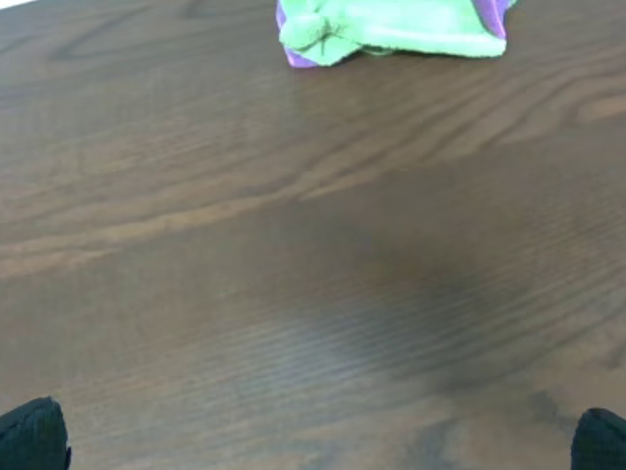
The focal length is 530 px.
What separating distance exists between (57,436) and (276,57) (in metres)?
0.432

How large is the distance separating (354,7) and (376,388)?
0.290 meters

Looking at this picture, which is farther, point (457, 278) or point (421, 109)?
point (421, 109)

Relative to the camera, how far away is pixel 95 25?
53.2cm

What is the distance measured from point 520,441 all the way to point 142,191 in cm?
31.8

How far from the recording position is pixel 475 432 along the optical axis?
0.976ft

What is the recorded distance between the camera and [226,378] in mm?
329

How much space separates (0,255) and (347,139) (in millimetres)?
281

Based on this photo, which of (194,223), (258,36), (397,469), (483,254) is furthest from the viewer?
(258,36)

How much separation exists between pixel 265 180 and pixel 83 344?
175mm

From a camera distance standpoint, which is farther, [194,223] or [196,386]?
[194,223]

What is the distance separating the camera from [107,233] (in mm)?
397

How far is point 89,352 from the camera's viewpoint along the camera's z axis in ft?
1.140

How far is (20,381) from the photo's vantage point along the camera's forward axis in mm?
342

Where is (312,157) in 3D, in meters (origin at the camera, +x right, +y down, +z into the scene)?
(0.000, -0.061, 0.414)

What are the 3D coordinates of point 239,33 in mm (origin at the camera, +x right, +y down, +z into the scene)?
(-69, -191, 502)

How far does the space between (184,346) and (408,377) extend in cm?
14.6

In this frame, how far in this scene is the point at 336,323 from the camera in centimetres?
34.1

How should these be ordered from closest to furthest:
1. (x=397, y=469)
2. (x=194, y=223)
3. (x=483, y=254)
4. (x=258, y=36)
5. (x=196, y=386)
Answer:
(x=397, y=469), (x=196, y=386), (x=483, y=254), (x=194, y=223), (x=258, y=36)

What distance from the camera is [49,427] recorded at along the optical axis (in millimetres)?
91

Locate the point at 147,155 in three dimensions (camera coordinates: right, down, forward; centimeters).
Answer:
(-13.6, -6.5, 43.3)

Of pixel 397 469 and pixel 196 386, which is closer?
pixel 397 469

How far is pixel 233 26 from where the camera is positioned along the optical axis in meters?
0.508
